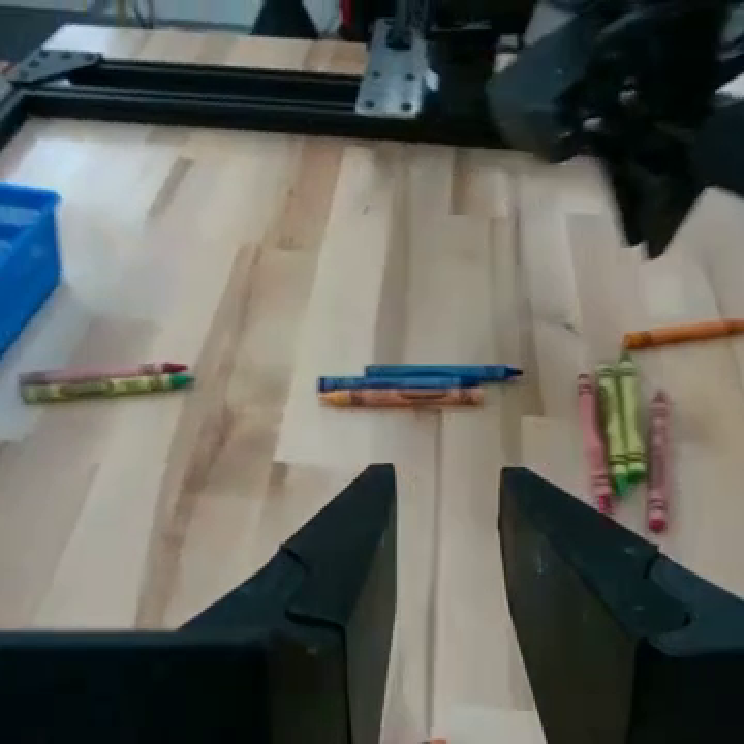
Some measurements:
Input: Nudging the blue crayon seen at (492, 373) sideways with fingers on its right side in the camera's view: toward the gripper or away from the gripper?
Output: toward the gripper
Input: Taking the blue crayon as zero, is the gripper's sideways error toward the camera's right or left?
Output: left
